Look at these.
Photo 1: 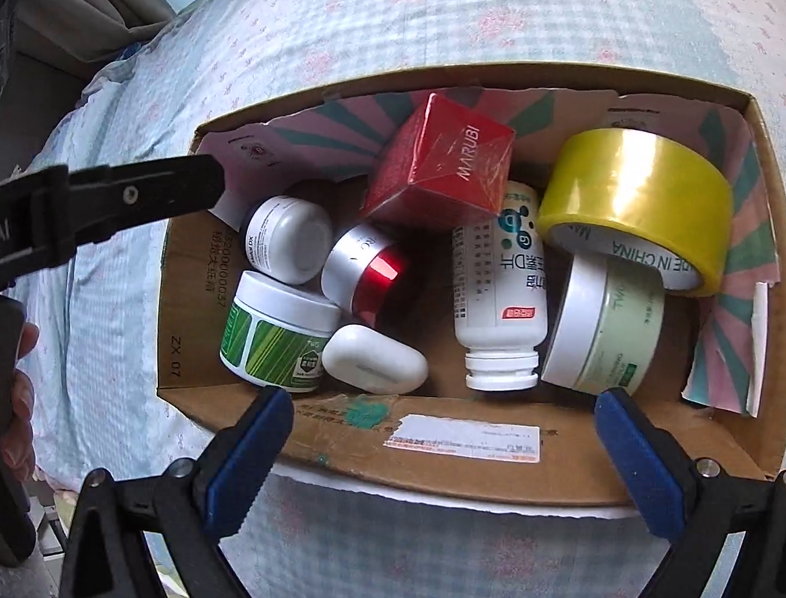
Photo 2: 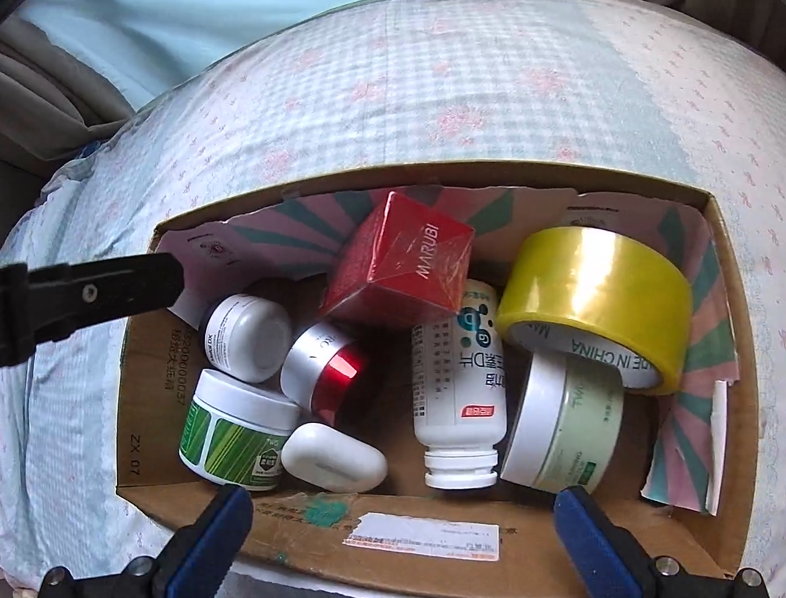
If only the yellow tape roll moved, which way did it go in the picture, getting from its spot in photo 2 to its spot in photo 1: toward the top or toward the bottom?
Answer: toward the top
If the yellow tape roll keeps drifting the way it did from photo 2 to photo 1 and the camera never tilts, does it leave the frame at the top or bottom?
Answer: top
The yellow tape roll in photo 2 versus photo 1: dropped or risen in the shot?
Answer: dropped
